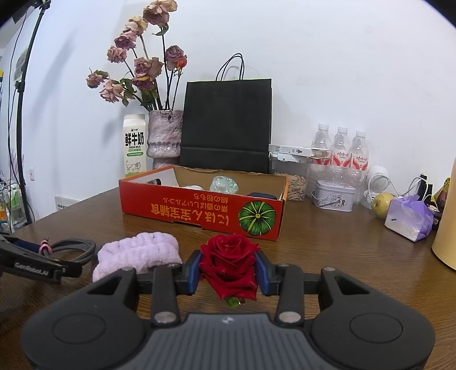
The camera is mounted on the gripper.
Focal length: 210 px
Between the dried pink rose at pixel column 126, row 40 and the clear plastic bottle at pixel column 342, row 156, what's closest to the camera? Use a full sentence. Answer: Depth-wise, of the dried pink rose at pixel column 126, row 40 and the clear plastic bottle at pixel column 342, row 156, the nearer is the dried pink rose.
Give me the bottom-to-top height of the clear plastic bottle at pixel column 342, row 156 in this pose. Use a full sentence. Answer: In this pose, the height of the clear plastic bottle at pixel column 342, row 156 is 21.7 cm.
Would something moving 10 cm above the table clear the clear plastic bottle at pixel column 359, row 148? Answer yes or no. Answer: No
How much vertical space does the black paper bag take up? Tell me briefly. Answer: The black paper bag rises 30.5 cm from the table.
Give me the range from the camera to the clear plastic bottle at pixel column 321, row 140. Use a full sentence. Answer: The camera's distance to the clear plastic bottle at pixel column 321, row 140 comes out to 56.7 cm.
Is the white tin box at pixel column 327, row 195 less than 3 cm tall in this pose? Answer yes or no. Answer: No
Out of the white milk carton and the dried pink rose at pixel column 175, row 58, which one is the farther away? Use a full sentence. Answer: For the white milk carton versus the dried pink rose at pixel column 175, row 58, the deeper object is the white milk carton.
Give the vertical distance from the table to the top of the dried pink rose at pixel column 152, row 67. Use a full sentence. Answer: Measured up from the table, the highest point of the dried pink rose at pixel column 152, row 67 is at 37.9 cm.
